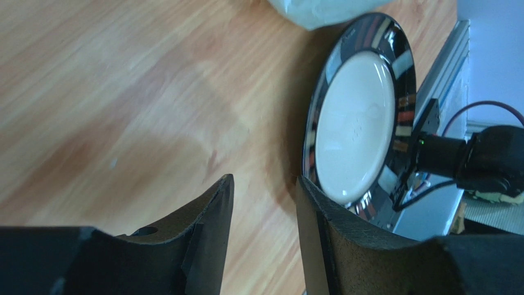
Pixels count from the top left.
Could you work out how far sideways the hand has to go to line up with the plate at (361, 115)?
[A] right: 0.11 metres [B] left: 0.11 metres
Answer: A
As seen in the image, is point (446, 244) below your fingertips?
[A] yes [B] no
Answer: A
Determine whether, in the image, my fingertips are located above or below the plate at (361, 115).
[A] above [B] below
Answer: B
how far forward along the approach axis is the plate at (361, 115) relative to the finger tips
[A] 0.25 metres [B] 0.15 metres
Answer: B
